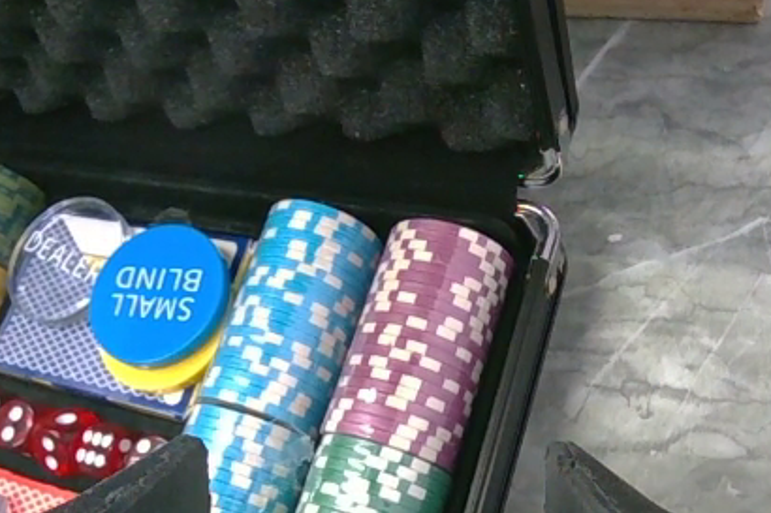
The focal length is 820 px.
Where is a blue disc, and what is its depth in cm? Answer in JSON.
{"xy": [158, 301], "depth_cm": 26.5}
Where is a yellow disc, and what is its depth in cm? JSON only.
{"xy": [164, 378], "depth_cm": 26.3}
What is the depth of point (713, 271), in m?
0.26
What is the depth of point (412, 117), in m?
0.24
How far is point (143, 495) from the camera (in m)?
0.11
